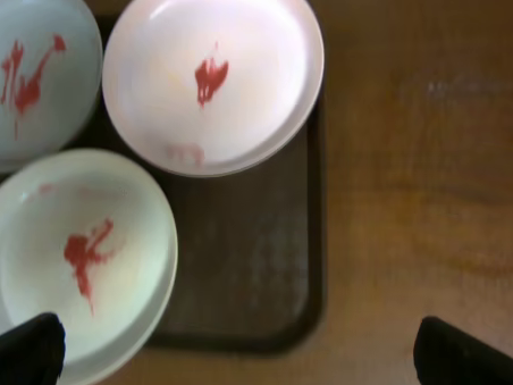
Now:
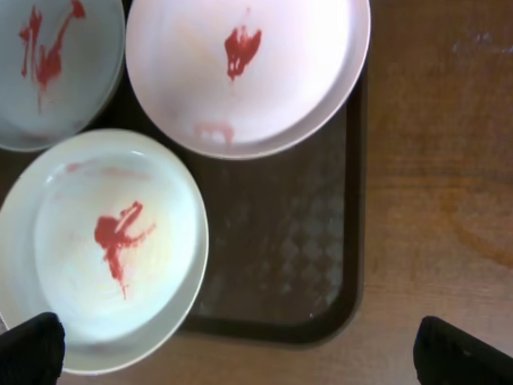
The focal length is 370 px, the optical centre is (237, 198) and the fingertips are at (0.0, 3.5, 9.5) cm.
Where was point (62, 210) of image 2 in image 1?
[33, 229]
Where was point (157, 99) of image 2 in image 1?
[131, 122]
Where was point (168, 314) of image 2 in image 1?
[135, 328]
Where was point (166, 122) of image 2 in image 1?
[139, 143]
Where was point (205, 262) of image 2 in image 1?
[174, 275]
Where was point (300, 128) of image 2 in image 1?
[265, 147]
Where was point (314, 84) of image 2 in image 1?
[277, 108]
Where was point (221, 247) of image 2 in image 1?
[191, 262]
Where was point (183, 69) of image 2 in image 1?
[156, 96]
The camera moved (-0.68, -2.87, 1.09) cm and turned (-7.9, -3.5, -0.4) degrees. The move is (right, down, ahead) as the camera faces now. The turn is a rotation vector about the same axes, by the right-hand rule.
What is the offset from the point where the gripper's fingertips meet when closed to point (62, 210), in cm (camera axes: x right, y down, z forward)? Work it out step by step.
Match in image 1: (33, 229)
Lens distortion: small
With the camera's turn undone = (33, 229) rotated by (7.9, 3.5, 0.4) degrees = (62, 176)
Disparity in y = 176 - 210 = -34 px
Pixels from centre = 176 - 198 = -22 px
Depth = (focal length × move down - pixels from centre × move ahead) / disparity = (370 × (-2.87) - (-22) × 1.09) / (-34) = (-1061.9 - (-23.98)) / (-34) = -1037.92 / (-34) = 30.5 cm
Right of the camera = (x - centre x) × depth / focal length = (62 - 237) × 30.5 / 370 = -14.4 cm
Down from the camera = (y - centre y) × depth / focal length = (210 - 198) × 30.5 / 370 = 1.0 cm
Offset = (right, down, depth) - fingertips = (-14.4, 1.0, 30.5) - (0.0, 3.5, 9.5) = (-14.4, -2.5, 21.0) cm
Between the fingers? no
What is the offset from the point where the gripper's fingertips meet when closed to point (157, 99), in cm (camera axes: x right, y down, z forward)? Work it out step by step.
Match in image 1: (131, 122)
Lens distortion: small
With the camera's turn undone = (131, 122) rotated by (7.9, 3.5, 0.4) degrees = (152, 68)
Disparity in y = 68 - 99 = -31 px
Pixels from centre = 68 - 198 = -130 px
Depth = (focal length × move down - pixels from centre × move ahead) / disparity = (370 × (-2.87) - (-130) × 1.09) / (-31) = (-1061.9 - (-141.7)) / (-31) = -920.2 / (-31) = 29.7 cm
Right of the camera = (x - centre x) × depth / focal length = (157 - 237) × 29.7 / 370 = -6.4 cm
Down from the camera = (y - centre y) × depth / focal length = (99 - 198) × 29.7 / 370 = -7.9 cm
Offset = (right, down, depth) - fingertips = (-6.4, -7.9, 29.7) - (0.0, 3.5, 9.5) = (-6.4, -11.4, 20.2) cm
Between the fingers? no
